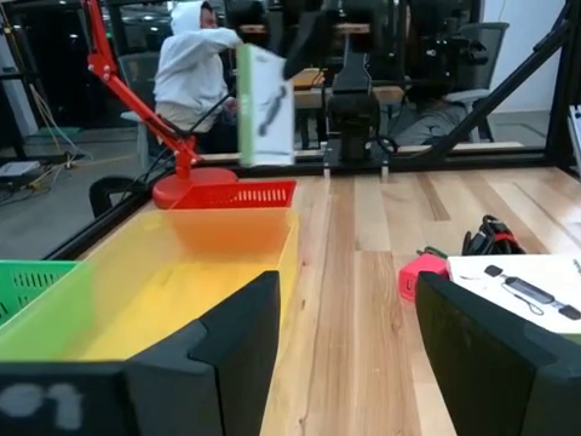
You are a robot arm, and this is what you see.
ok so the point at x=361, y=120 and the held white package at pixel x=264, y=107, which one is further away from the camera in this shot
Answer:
the point at x=361, y=120
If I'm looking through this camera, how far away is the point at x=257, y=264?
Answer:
It's roughly 46.4 centimetres from the lens.
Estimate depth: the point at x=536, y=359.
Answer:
I'd estimate 5.8 centimetres.
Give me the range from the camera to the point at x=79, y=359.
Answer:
Approximately 34.5 centimetres.
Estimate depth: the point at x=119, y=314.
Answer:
Depth: 39.9 centimetres.
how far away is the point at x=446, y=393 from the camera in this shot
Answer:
8.7 centimetres from the camera.
